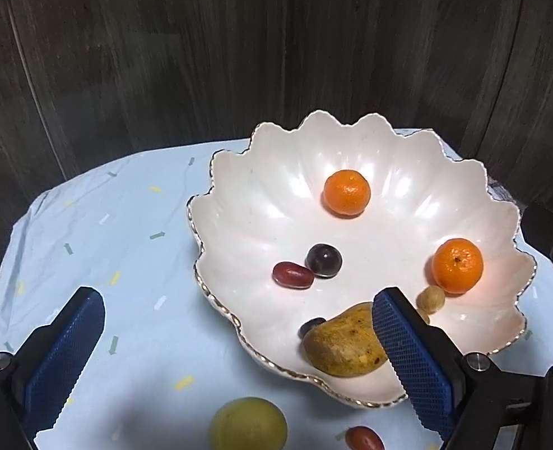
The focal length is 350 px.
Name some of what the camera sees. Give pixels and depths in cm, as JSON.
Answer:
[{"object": "dark grape", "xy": [324, 260], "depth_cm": 26.9}, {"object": "yellow round fruit", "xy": [247, 431], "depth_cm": 16.9}, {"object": "blue cloth", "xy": [108, 238], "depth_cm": 29.9}, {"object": "white scalloped bowl", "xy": [242, 205], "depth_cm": 30.1}, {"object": "red cherry tomato", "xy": [365, 442], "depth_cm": 19.0}, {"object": "mango", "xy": [346, 341], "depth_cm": 20.3}]

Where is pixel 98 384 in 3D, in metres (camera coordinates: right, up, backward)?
(-0.126, -0.121, -0.209)

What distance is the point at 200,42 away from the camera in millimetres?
439

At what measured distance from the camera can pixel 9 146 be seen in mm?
306

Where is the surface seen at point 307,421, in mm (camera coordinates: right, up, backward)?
(24, -136, -210)

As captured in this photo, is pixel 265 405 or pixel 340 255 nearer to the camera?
pixel 265 405

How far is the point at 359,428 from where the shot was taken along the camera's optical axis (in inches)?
7.77

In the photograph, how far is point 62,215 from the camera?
1.019 ft

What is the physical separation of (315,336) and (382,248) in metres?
0.130

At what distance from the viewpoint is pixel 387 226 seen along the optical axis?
1.063ft

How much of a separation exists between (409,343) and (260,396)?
0.542 feet

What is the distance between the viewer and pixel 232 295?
0.757 ft

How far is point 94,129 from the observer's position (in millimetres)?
390

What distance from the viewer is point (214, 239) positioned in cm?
25.3

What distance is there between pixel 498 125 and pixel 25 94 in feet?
1.985

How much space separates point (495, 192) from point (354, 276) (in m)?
0.239

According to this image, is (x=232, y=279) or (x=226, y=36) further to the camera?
(x=226, y=36)

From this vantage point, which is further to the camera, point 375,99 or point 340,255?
point 375,99
